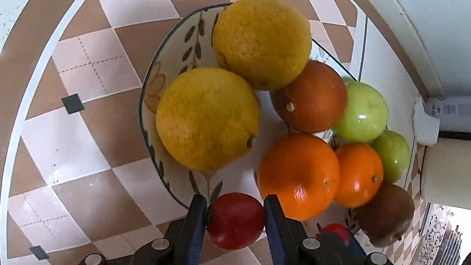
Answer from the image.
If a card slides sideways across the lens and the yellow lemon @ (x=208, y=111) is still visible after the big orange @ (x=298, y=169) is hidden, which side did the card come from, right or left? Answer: right
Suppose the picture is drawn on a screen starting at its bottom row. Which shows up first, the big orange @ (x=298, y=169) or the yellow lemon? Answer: the big orange
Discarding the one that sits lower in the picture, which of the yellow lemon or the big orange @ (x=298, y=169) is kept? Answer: the yellow lemon
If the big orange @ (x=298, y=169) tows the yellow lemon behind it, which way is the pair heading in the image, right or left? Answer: right
